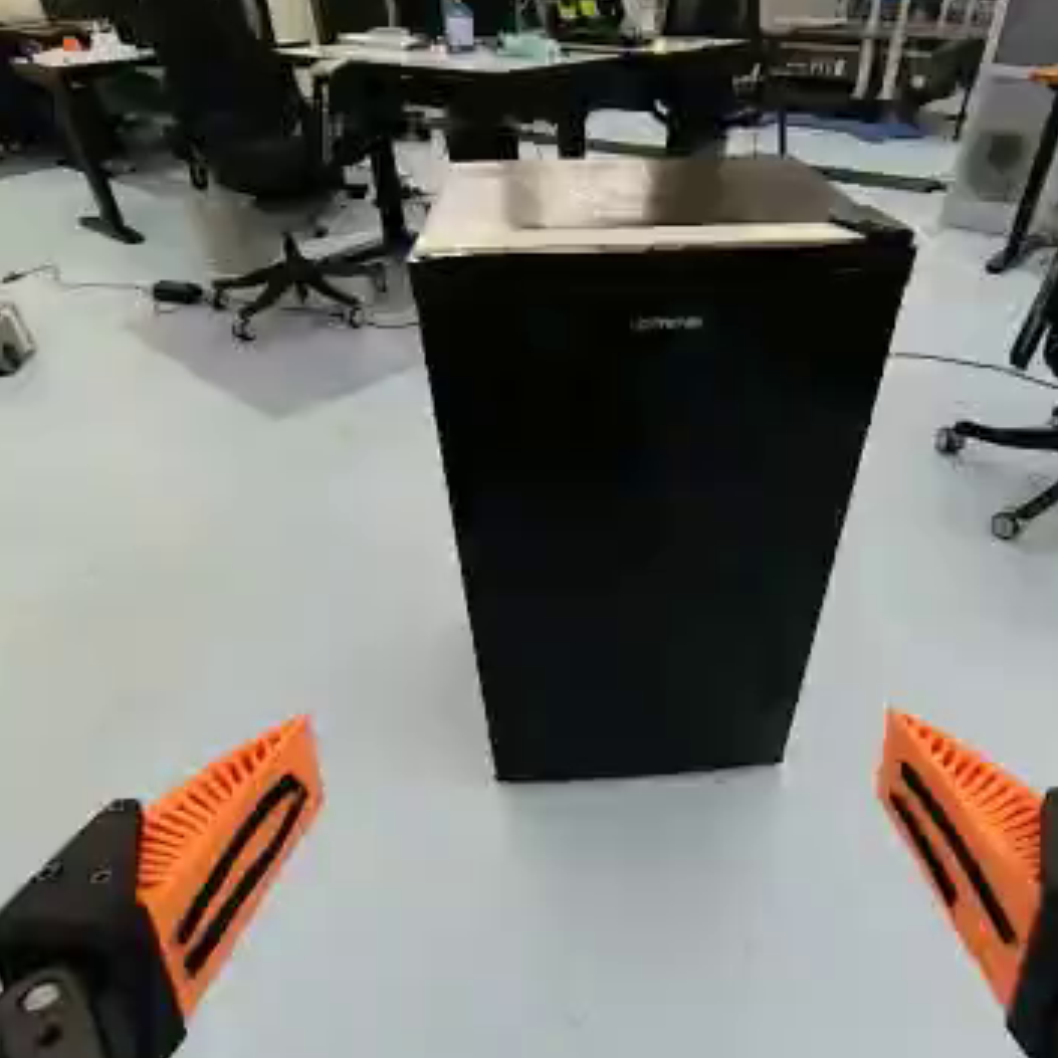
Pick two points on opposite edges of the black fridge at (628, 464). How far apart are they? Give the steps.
True span ≈ 44.7 cm
Endpoints: (447, 476), (863, 450)
Span in pixels = √((863 − 447)² + (476 − 450)²) = 417 px
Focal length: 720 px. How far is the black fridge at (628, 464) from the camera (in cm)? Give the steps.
Distance = focal length × true span / span in pixels = 720 × 44.7 / 417 = 77.2 cm
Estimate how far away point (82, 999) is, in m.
0.103
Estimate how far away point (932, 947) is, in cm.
92.1
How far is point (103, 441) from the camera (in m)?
1.970
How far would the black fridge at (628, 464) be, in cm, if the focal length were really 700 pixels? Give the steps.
Distance = focal length × true span / span in pixels = 700 × 44.7 / 417 = 75.0 cm
